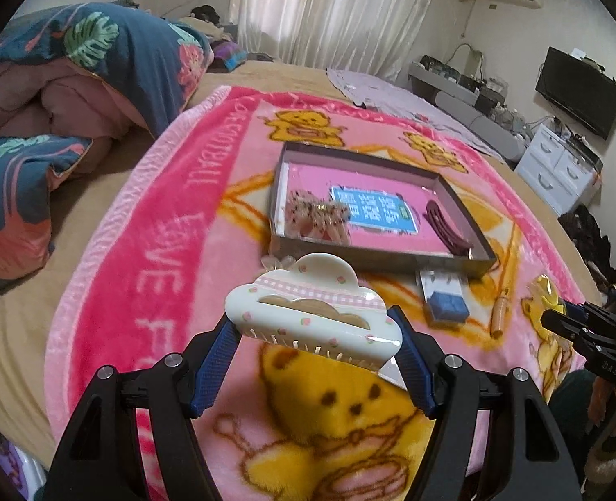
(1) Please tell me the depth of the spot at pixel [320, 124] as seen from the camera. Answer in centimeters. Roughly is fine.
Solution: 56 centimeters
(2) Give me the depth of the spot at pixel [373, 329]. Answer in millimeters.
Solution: 96 millimeters
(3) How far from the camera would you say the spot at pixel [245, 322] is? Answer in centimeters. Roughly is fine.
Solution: 10 centimeters
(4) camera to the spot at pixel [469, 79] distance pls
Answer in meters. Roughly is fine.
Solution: 1.72 meters
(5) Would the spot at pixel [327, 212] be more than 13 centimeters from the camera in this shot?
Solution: yes
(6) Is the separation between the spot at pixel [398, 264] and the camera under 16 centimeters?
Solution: no
